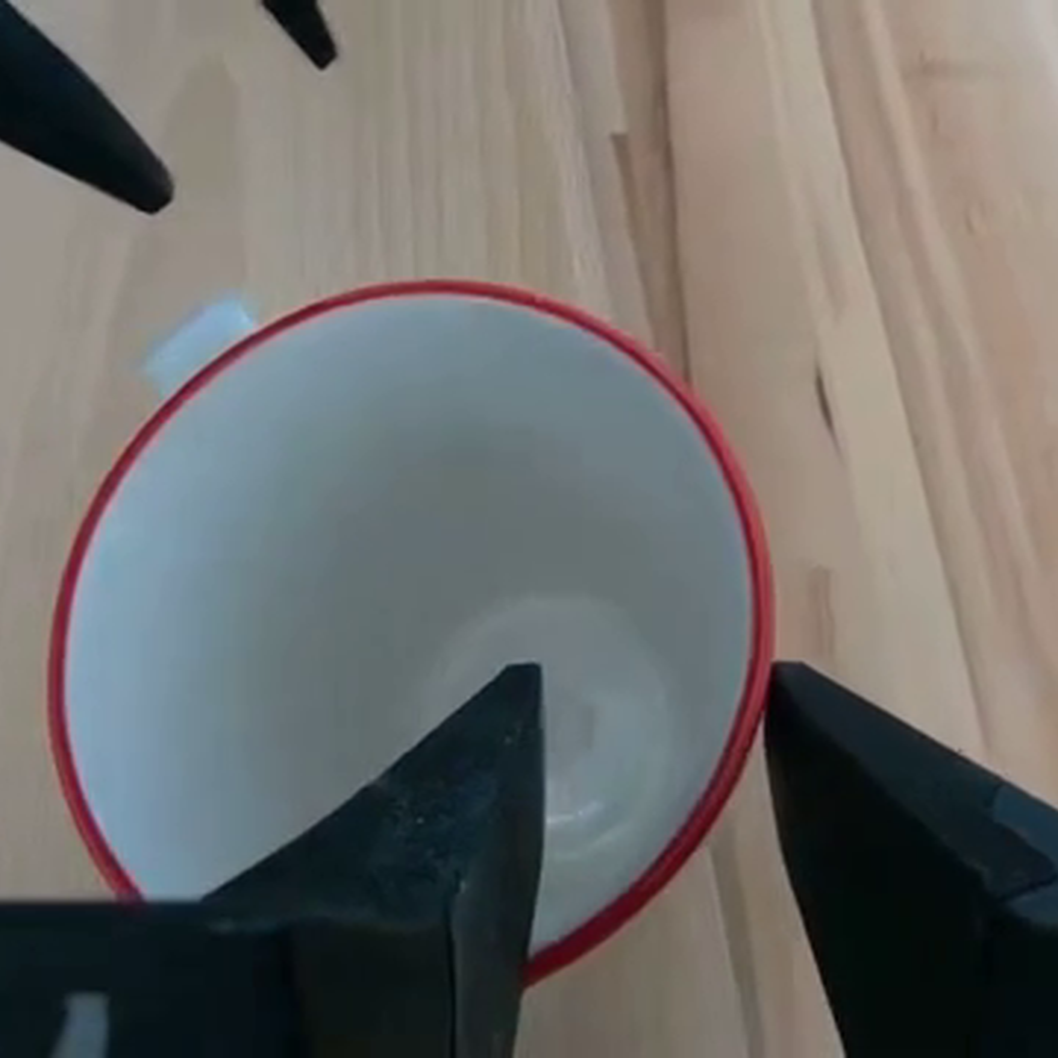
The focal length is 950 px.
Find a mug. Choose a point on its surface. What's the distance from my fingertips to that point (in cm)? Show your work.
Where the fingertips would meet: pixel (663, 696), depth ≈ 10.9 cm
Mug: pixel (404, 589), depth ≈ 14.4 cm
Forward = object depth - fingertip depth = 14.4 - 10.9 = 3.5 cm
Right of the fingertips ≈ -3.6 cm
Down from the fingertips ≈ -1.0 cm
Straight-line distance = √(forward² + right² + down²) = √(3.5² + (-3.6)² + (-1.0)²) = 5.1 cm
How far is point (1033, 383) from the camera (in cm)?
27.3
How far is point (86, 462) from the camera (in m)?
0.247
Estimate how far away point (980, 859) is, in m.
0.062
